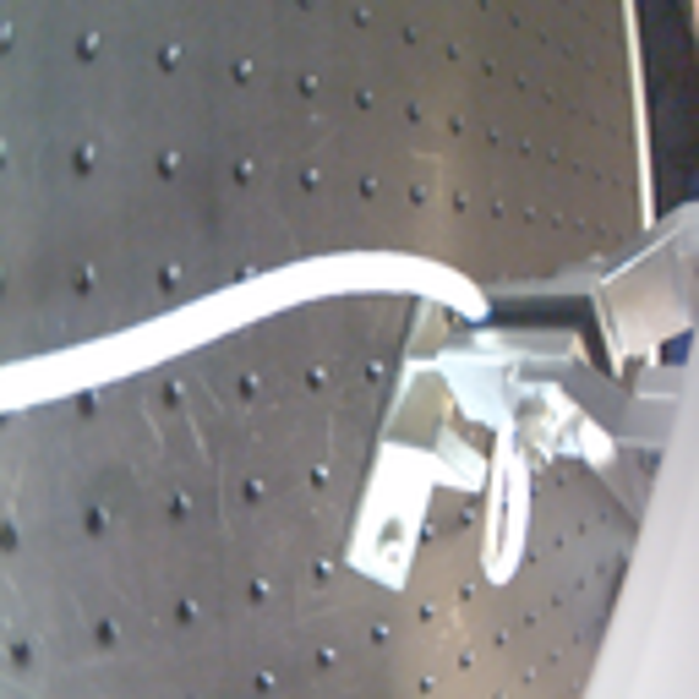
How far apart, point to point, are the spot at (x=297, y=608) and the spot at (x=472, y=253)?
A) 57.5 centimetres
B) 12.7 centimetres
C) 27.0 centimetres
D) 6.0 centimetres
B) 12.7 centimetres
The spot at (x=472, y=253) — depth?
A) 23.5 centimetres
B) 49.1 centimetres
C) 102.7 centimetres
A) 23.5 centimetres
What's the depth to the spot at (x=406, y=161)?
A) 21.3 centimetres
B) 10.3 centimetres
A) 21.3 centimetres
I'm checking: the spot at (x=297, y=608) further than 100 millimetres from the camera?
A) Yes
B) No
A) Yes
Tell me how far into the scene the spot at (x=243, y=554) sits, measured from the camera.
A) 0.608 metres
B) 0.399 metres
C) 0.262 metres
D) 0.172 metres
D) 0.172 metres
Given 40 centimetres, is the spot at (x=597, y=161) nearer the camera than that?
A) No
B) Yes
B) Yes
